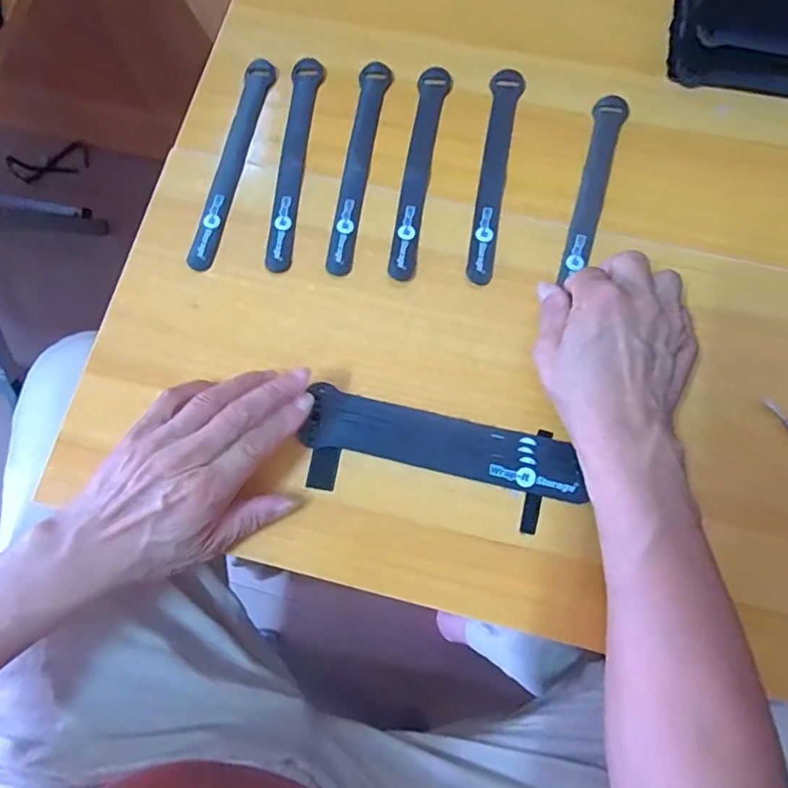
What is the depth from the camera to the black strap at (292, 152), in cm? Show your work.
Edge pixels: (310, 58), (279, 273)
Actual span parallel to the image plane ≈ 17.7 cm
Apparent span = √((310 - 279)² + (273 - 58)²) = 217 px
Focal length ≈ 540 px
Depth = focal length × actual span / apparent span = 540 × 17.7 / 217 = 44.0 cm
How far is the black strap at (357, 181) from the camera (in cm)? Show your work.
Edge pixels: (379, 61), (332, 275)
Actual span parallel to the image plane ≈ 17.7 cm
Apparent span = √((379 - 332)² + (275 - 61)²) = 219 px
Depth = focal length × actual span / apparent span = 540 × 17.7 / 219 = 43.6 cm
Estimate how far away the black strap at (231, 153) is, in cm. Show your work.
Edge pixels: (265, 59), (193, 270)
Actual span parallel to the image plane ≈ 18.1 cm
Apparent span = √((265 - 193)² + (270 - 59)²) = 223 px
Depth = focal length × actual span / apparent span = 540 × 18.1 / 223 = 43.8 cm
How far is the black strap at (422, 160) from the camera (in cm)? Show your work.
Edge pixels: (436, 67), (402, 281)
Actual span parallel to the image plane ≈ 17.3 cm
Apparent span = √((436 - 402)² + (281 - 67)²) = 217 px
Depth = focal length × actual span / apparent span = 540 × 17.3 / 217 = 43.1 cm
